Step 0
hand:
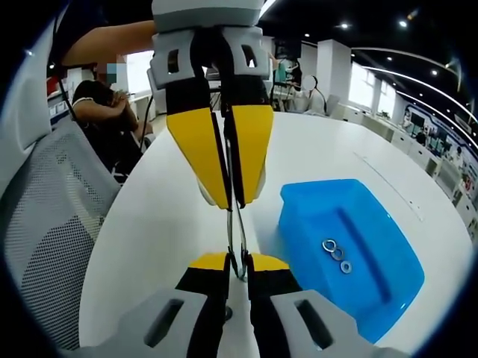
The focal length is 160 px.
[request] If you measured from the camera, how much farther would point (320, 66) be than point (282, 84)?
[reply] 1.27 metres
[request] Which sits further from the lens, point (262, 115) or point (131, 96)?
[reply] point (131, 96)
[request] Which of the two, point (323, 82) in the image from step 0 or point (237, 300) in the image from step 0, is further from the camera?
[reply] point (323, 82) in the image from step 0
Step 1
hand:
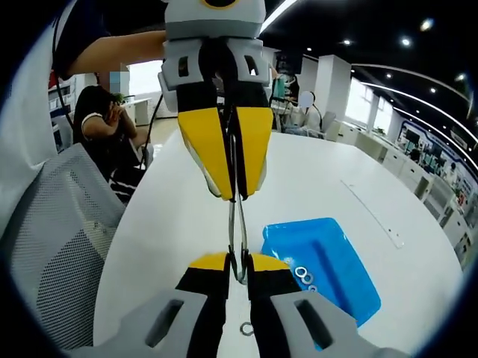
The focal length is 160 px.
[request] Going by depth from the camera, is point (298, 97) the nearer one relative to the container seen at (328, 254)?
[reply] no
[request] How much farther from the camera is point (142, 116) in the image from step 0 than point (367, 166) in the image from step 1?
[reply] 2.56 metres
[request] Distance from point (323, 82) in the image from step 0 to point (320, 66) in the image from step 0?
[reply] 0.51 metres
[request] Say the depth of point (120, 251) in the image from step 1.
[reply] 0.17 metres
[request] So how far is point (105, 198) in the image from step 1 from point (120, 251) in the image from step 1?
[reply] 0.11 metres
